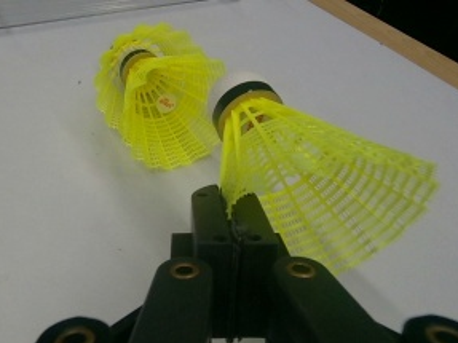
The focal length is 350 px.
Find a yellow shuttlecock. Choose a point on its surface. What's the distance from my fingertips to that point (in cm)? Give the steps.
Where the fingertips would meet: pixel (218, 211), depth ≈ 11.2 cm
Yellow shuttlecock: pixel (157, 75), depth ≈ 19.9 cm
Ahead = object depth − fingertip depth = 19.9 − 11.2 = 8.7 cm
Right of the fingertips ≈ -2.8 cm
Down from the fingertips ≈ -7.3 cm
Straight-line distance = √(ahead² + right² + down²) = √(8.7² + (-2.8)² + (-7.3)²) = 11.7 cm
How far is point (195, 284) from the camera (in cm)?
6.6
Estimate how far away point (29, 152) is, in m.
0.191
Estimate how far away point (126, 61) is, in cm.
19.4
